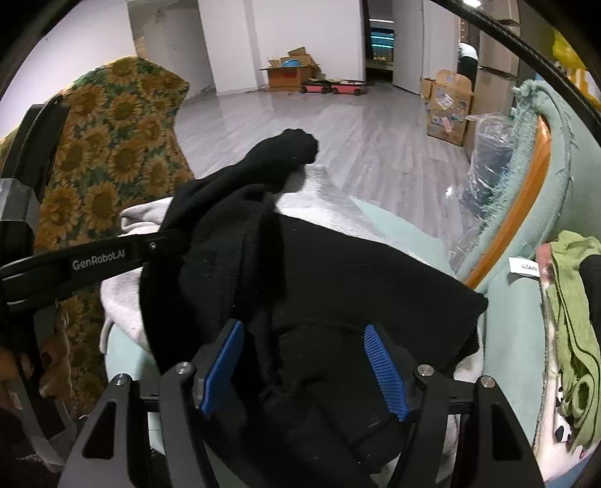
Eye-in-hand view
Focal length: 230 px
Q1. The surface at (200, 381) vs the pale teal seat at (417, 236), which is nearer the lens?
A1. the surface at (200, 381)

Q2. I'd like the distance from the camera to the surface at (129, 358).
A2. ~7.4 inches

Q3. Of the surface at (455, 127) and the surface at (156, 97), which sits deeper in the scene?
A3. the surface at (455, 127)

